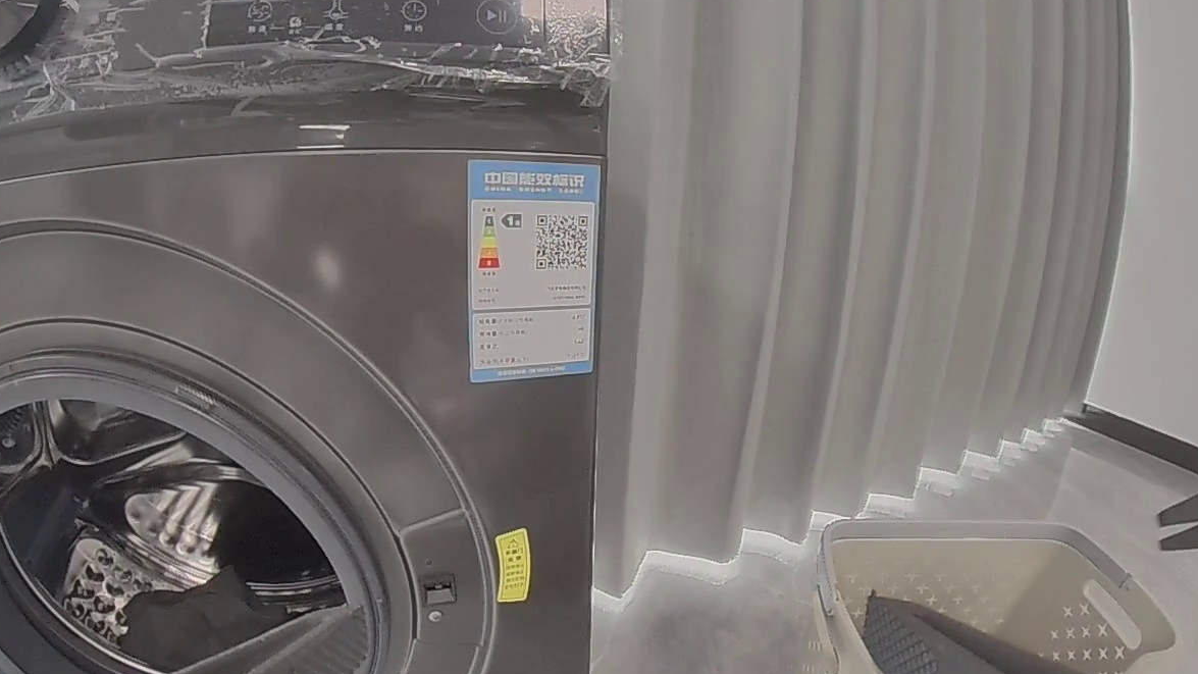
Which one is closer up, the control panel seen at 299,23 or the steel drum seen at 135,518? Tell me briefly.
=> The control panel sits closer.
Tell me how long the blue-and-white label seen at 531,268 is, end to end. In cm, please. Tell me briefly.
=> Roughly 11.0 centimetres at its longest.
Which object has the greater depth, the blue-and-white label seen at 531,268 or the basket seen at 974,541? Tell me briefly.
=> the basket
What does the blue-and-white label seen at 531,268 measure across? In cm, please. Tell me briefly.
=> Something like 6.5 centimetres.
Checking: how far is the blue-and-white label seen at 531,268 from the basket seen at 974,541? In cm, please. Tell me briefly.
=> Roughly 64.2 centimetres.
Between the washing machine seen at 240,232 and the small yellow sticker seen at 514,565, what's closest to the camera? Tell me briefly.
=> It's the washing machine.
